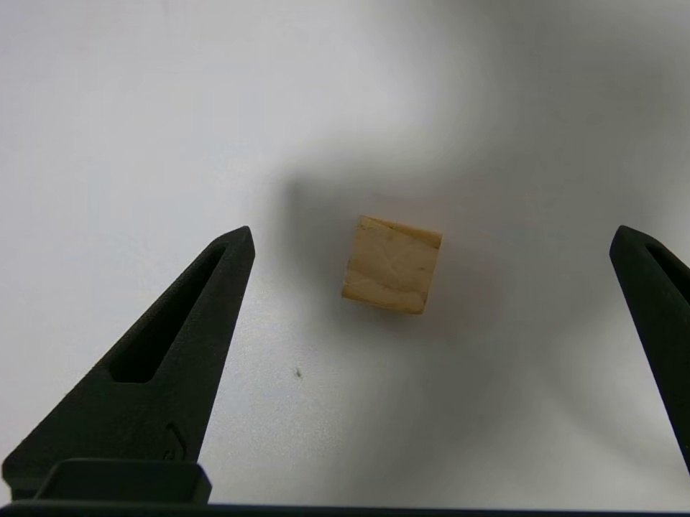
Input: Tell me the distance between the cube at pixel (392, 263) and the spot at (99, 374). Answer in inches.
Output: I get 3.2 in.
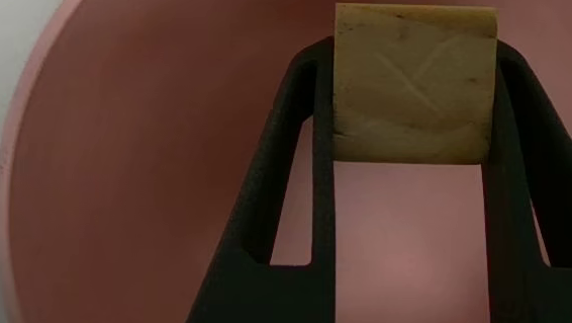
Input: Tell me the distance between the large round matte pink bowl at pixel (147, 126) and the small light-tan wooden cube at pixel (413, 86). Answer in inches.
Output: I get 3.8 in.
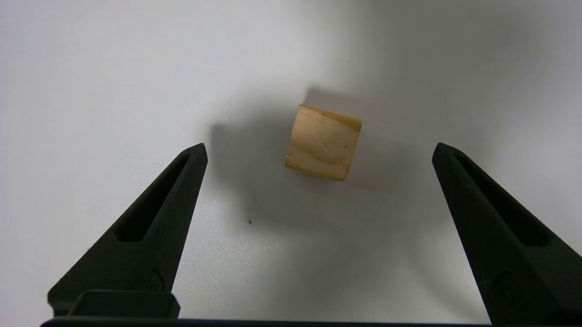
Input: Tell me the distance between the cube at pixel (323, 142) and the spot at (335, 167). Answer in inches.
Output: I get 0.4 in.
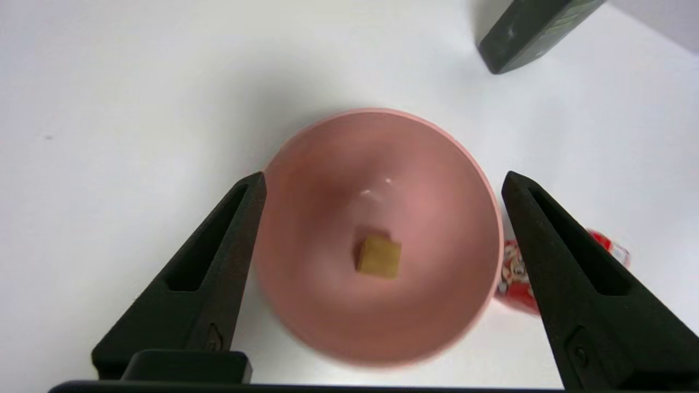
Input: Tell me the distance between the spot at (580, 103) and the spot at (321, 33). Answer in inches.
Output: I get 10.3 in.
